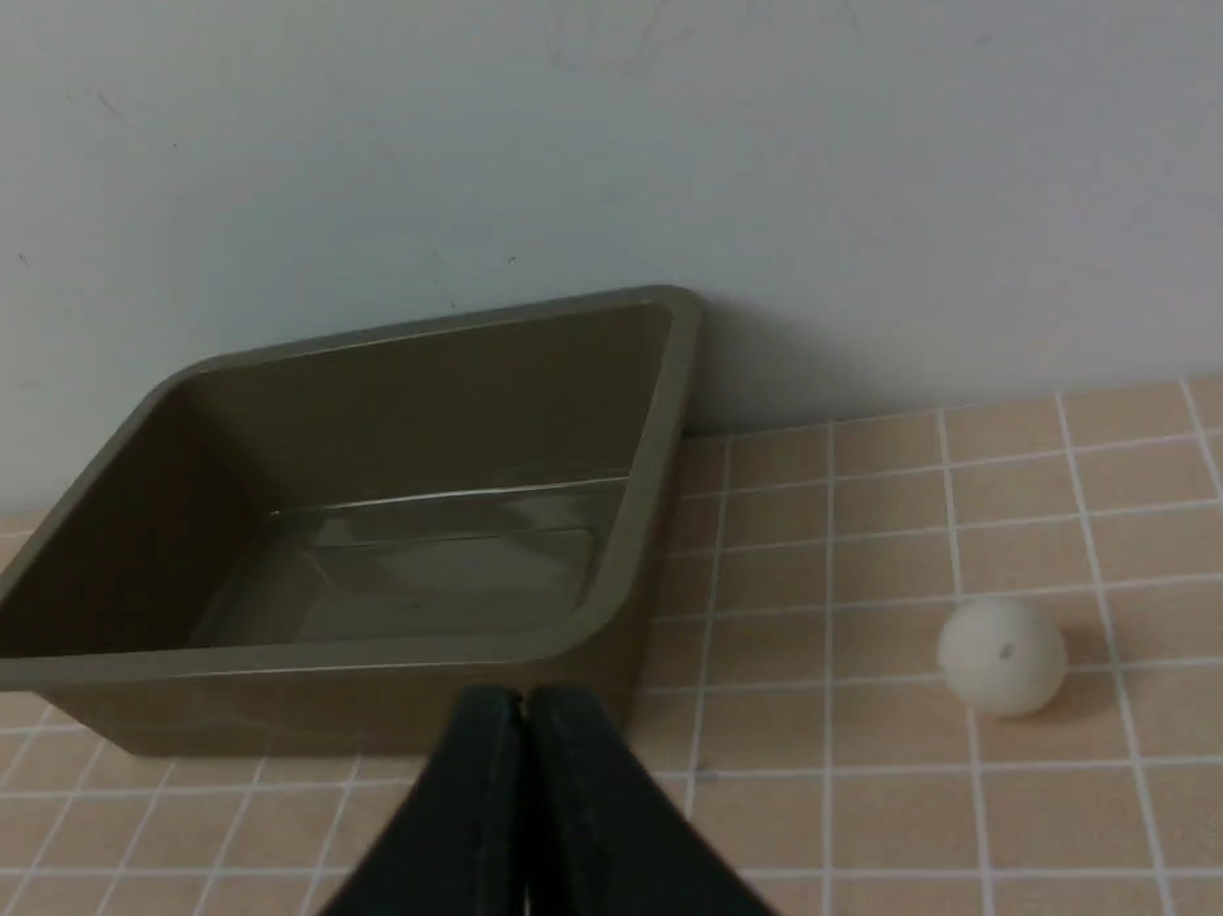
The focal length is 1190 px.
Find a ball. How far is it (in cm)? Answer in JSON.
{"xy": [1000, 636], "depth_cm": 38.6}
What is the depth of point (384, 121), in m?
0.53
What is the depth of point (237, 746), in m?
0.52
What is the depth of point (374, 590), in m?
0.58
